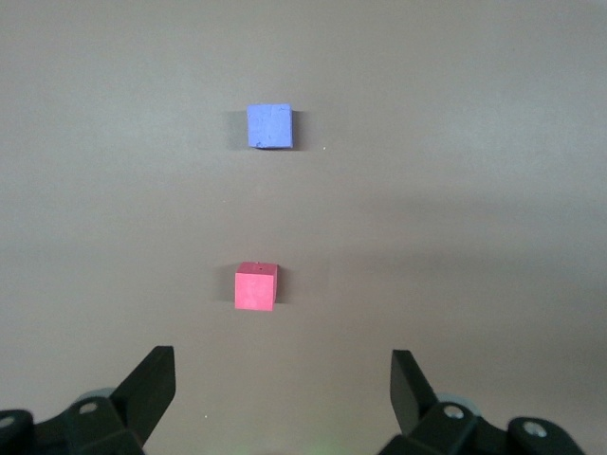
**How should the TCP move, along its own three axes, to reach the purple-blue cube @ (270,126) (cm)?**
left 4.1, up 18.0, forward 37.8

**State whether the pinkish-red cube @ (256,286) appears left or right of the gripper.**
left

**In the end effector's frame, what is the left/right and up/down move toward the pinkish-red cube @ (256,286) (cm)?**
left 6.8, down 5.9

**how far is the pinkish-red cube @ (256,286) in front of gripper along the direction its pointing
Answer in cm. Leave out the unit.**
40.2

